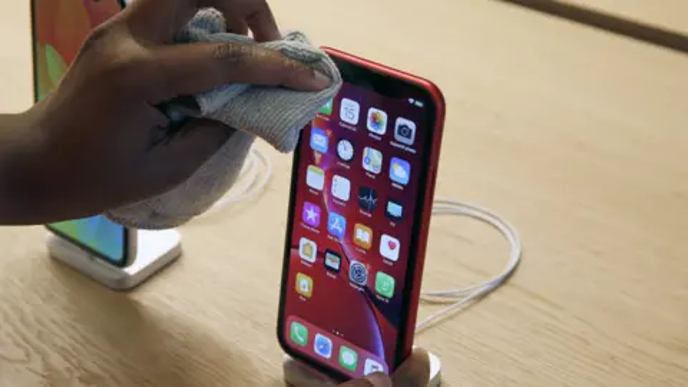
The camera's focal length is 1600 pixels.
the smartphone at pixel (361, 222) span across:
0.06 metres.
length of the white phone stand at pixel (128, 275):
0.07 metres.
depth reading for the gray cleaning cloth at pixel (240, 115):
0.69 metres.
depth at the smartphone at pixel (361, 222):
0.76 metres.
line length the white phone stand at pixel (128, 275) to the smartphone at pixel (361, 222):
0.15 metres.
